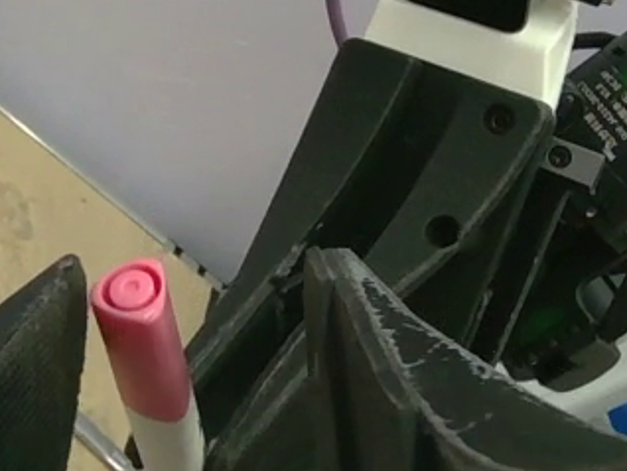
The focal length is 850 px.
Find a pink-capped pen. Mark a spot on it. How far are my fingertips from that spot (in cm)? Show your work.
Where the fingertips would meet: pixel (208, 263), depth ~ 14.8 cm
Pink-capped pen: pixel (133, 312), depth ~ 12.8 cm
Forward = object depth - fingertip depth = 12.8 - 14.8 = -2.0 cm
Right of the fingertips ~ -1.0 cm
Down from the fingertips ~ 0.4 cm
Distance = sqrt(forward**2 + right**2 + down**2) = sqrt((-2.0)**2 + (-1.0)**2 + 0.4**2) = 2.3 cm
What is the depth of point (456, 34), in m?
0.238
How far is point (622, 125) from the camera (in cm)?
27.8
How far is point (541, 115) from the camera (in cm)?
20.8
